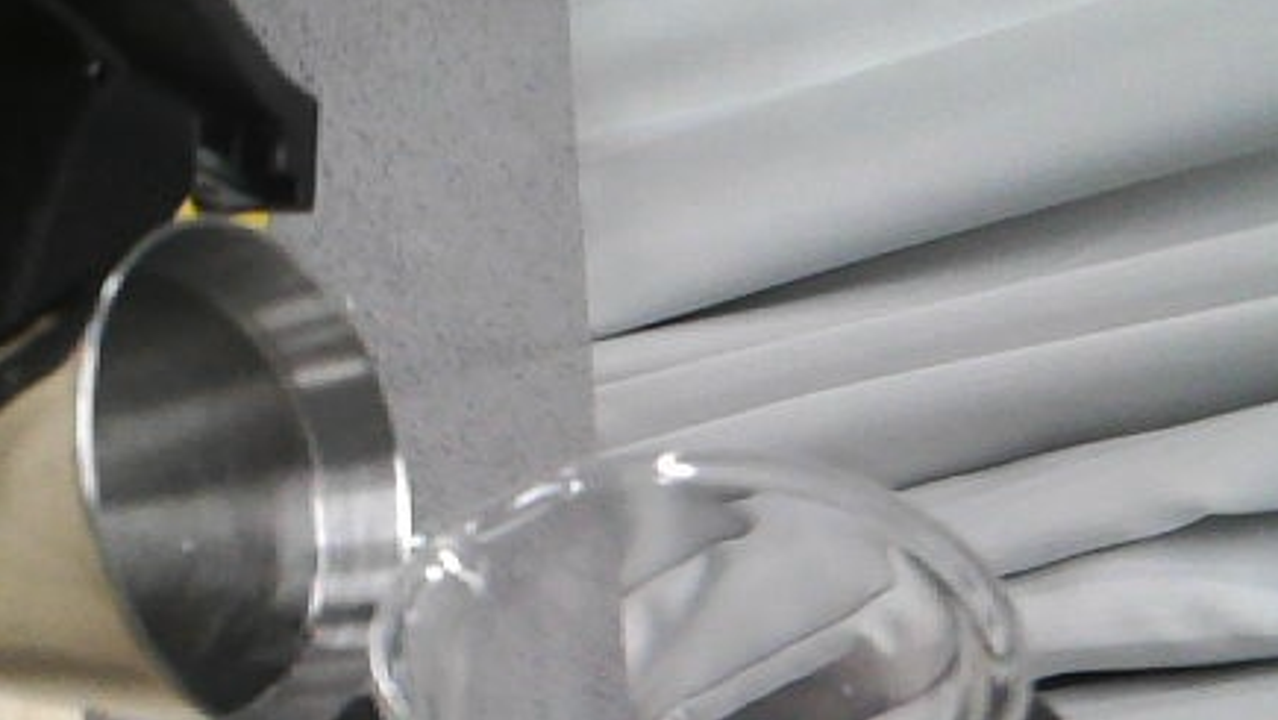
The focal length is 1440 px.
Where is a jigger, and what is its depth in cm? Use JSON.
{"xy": [142, 512], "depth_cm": 13.2}
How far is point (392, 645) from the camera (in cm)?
11.0
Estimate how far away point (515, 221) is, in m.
0.621
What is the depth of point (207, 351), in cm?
13.6
